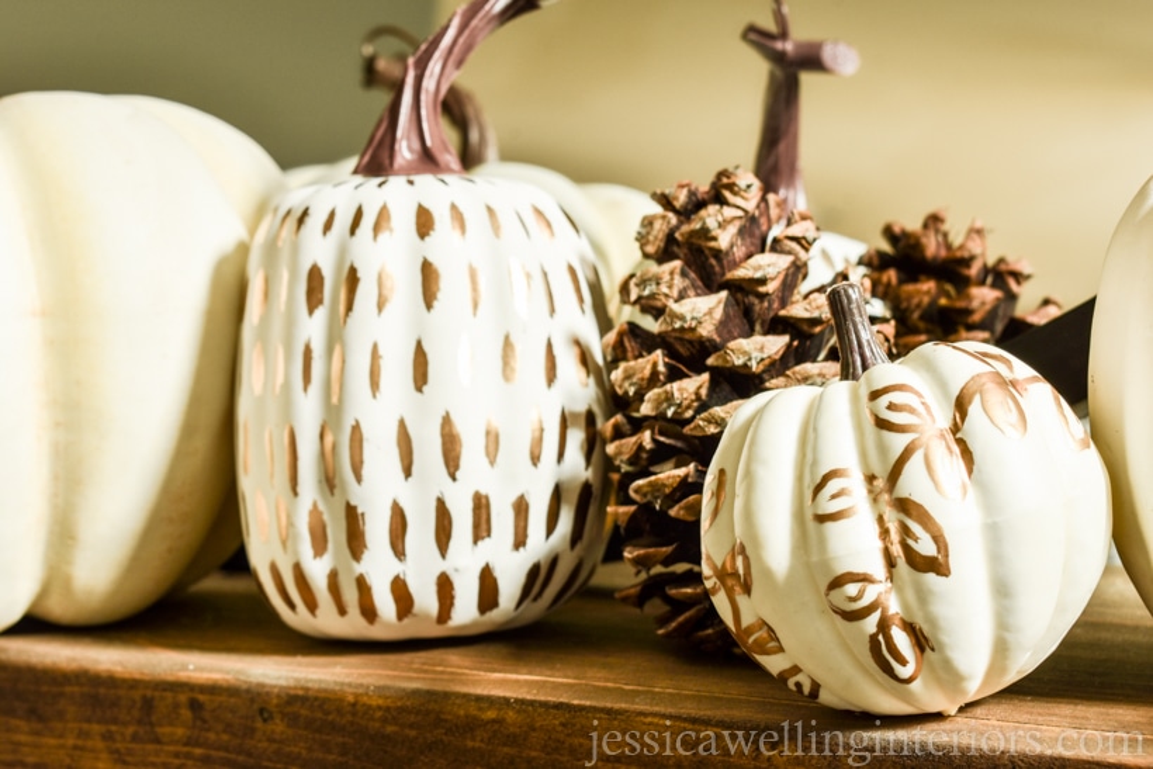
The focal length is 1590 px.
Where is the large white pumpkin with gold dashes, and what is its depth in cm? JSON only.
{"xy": [418, 406], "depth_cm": 38.0}
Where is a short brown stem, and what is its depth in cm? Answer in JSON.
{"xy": [854, 331], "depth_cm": 34.1}
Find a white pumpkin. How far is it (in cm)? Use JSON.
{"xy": [904, 525], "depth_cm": 30.8}
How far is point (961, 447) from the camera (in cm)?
31.0
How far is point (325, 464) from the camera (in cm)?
38.1
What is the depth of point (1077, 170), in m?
0.54
